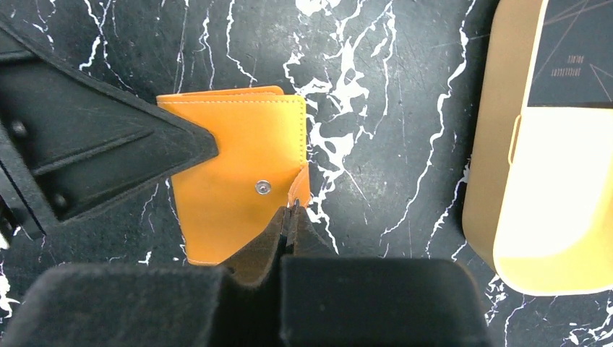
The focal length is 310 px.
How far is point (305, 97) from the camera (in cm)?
18.5
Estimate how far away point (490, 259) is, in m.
0.180
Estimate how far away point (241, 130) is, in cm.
17.2
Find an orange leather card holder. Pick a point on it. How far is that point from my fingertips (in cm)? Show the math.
Where the fingertips would meet: pixel (290, 214), depth ≈ 14.9 cm
Orange leather card holder: pixel (233, 191), depth ≈ 18.4 cm
Ahead = object depth − fingertip depth = 18.4 − 14.9 = 3.5 cm
Right of the fingertips ≈ -3.5 cm
Down from the fingertips ≈ -0.9 cm
Total distance = √(ahead² + right² + down²) = √(3.5² + (-3.5)² + (-0.9)²) = 5.0 cm
